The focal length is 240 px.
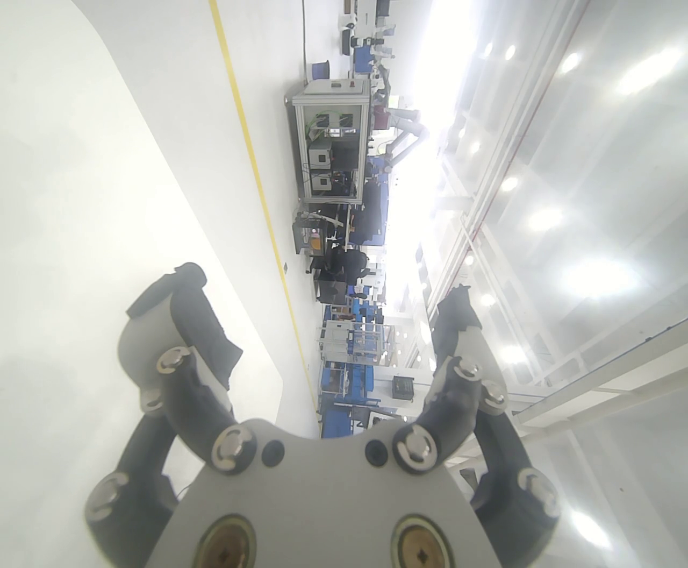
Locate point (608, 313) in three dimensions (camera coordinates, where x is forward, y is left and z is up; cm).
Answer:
(360.6, -416.7, -47.5)

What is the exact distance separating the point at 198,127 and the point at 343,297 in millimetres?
3973

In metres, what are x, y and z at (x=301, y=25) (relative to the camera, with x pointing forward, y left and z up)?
(2.939, 0.363, 3.146)

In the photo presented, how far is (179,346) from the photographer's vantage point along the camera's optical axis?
0.08 meters

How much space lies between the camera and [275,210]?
249.2cm

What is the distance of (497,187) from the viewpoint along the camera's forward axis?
5.48m

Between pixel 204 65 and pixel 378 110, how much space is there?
225.1 centimetres

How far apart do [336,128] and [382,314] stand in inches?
176.71

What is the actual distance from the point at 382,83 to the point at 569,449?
6759 millimetres

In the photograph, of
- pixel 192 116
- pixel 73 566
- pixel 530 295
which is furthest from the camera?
pixel 530 295

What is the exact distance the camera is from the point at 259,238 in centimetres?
215.9

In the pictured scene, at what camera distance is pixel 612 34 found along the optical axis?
11.535ft

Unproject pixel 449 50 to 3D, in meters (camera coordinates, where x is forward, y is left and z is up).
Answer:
(4.974, -2.461, 4.800)

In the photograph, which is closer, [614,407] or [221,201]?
[221,201]

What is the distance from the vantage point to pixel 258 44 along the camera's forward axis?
76.04 inches

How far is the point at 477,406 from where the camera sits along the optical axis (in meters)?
0.07

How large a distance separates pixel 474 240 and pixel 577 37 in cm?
370.7

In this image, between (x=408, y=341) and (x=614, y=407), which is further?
(x=408, y=341)

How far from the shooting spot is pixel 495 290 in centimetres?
538.4

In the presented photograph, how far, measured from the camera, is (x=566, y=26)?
12.928ft

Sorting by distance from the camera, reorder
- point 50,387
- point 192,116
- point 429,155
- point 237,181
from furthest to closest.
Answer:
point 429,155
point 237,181
point 192,116
point 50,387

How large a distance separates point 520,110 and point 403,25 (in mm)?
2872

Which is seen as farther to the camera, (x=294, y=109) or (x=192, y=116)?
(x=294, y=109)
